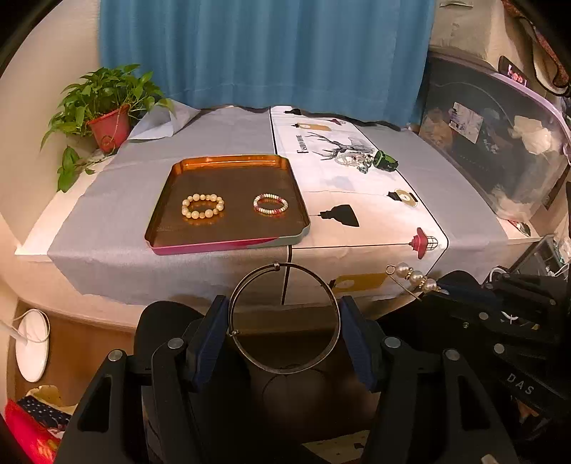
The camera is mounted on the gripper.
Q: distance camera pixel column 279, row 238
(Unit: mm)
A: Approximately 298 mm
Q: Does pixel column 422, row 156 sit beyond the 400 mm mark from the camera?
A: Yes
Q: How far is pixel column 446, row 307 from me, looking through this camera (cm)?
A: Approximately 11.4 cm
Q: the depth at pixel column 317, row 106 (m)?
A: Approximately 0.688 m
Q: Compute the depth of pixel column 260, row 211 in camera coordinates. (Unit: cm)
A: Approximately 35.4 cm
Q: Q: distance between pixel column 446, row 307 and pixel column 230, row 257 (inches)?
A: Approximately 10.3 in
